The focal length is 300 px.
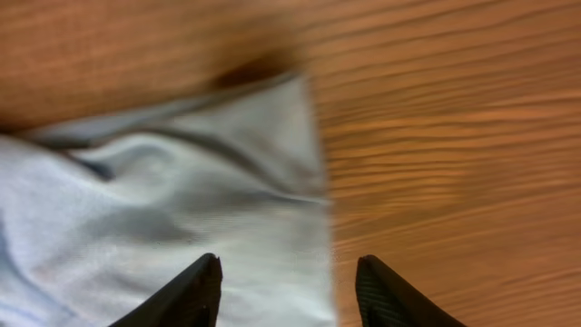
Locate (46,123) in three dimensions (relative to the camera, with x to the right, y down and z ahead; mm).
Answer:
(-134, -21, 162)

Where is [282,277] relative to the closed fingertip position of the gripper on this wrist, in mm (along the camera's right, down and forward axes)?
(-3, 42, 102)

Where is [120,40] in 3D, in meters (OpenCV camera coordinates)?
(-0.085, -0.062, 0.149)

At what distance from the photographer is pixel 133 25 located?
0.481ft

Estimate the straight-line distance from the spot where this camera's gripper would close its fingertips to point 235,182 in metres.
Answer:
0.08

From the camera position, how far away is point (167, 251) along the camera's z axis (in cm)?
17.2

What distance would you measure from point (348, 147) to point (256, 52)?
0.263 ft

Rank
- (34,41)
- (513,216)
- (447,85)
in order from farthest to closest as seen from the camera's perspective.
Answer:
(513,216) → (447,85) → (34,41)

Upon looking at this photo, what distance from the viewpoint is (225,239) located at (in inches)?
6.98

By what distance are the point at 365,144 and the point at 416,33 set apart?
0.07 metres

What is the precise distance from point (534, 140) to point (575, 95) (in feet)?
0.11

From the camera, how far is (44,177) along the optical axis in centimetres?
15.4

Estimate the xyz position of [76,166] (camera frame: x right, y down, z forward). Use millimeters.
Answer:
(-114, 2, 157)

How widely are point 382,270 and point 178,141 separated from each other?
0.12 m

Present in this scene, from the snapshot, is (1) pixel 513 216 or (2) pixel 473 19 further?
(1) pixel 513 216

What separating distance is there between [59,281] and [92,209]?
5.0 centimetres

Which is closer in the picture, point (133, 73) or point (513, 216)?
point (133, 73)

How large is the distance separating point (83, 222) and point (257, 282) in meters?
0.11

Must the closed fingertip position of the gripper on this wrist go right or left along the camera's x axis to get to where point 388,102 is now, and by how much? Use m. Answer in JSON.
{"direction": "right", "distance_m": 0.061}

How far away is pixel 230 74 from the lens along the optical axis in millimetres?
161

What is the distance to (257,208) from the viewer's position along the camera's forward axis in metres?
0.18

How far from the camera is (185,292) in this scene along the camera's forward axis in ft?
0.22

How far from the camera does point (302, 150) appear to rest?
7.09 inches

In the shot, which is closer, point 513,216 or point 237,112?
point 237,112

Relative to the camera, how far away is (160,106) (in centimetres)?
16.4

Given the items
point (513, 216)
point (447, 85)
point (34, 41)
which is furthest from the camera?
point (513, 216)

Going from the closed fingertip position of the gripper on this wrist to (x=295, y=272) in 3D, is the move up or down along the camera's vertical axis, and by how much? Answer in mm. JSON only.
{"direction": "down", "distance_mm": 39}
